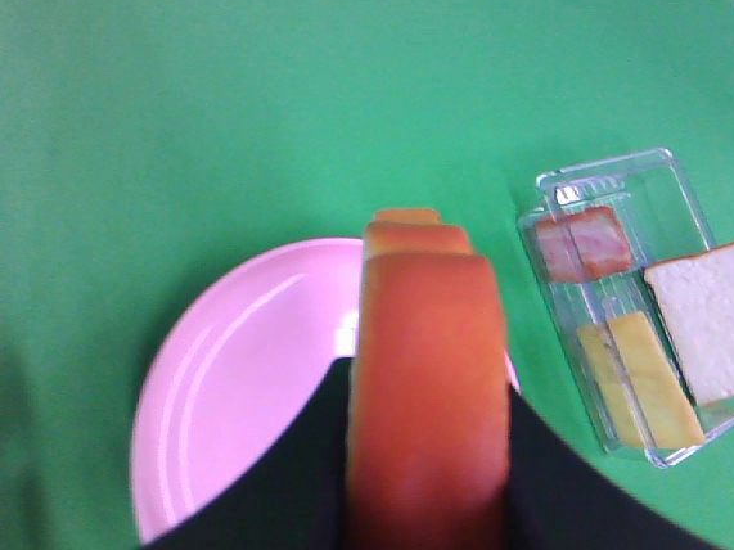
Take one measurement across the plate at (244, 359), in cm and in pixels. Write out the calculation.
True size ≈ 16.0 cm
Edges: (131, 487), (352, 239)
Apparent size = √((352 - 131)² + (487 - 239)²) = 332 px
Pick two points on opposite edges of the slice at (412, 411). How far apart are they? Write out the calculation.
True size ≈ 2.0 cm
Edges: (350, 410), (508, 413)
Apparent size = √((508 - 350)² + (413 - 410)²) = 158 px
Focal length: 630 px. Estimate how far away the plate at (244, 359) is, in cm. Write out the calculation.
Depth = focal length × true size / apparent size = 630 × 16.0 / 332 = 30.4 cm
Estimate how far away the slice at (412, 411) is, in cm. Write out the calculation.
Depth = focal length × true size / apparent size = 630 × 2.0 / 158 = 8.0 cm
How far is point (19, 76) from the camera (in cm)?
33.7
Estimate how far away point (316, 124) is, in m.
0.407
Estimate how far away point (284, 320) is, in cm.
34.8
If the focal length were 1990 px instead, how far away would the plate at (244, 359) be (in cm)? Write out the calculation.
Depth = focal length × true size / apparent size = 1990 × 16.0 / 332 = 95.9 cm
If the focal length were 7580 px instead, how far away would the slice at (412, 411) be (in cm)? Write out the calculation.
Depth = focal length × true size / apparent size = 7580 × 2.0 / 158 = 95.9 cm
